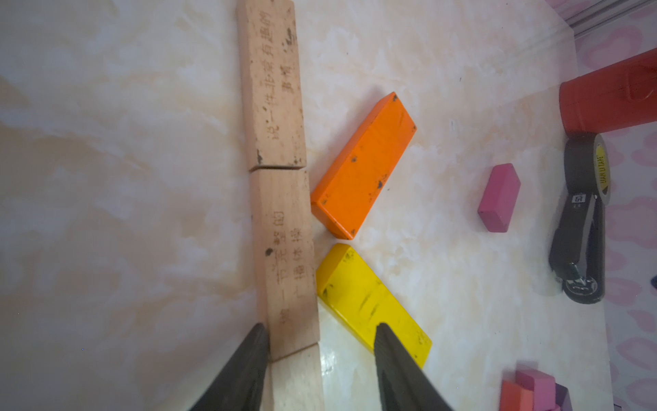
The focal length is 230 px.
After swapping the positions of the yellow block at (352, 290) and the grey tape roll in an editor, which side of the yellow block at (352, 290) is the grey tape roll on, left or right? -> Left.
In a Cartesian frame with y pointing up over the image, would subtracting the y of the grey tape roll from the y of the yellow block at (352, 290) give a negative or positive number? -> Negative.
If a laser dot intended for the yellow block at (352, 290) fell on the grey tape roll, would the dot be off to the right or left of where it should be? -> Right.
